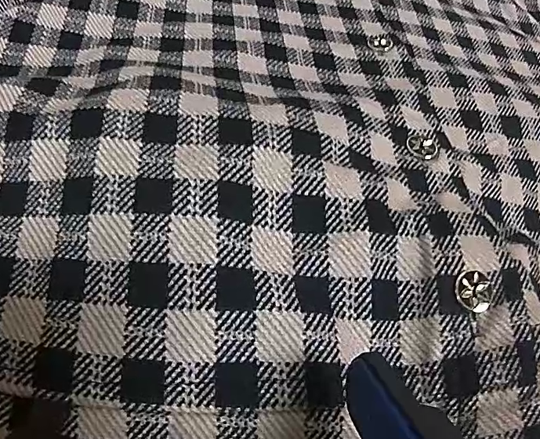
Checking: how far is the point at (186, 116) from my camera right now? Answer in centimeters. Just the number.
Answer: 16.9
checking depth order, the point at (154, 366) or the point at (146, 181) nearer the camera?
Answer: point at (154, 366)
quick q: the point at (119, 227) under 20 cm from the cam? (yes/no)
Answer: yes
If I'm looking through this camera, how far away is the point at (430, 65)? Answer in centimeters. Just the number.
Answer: 25.5
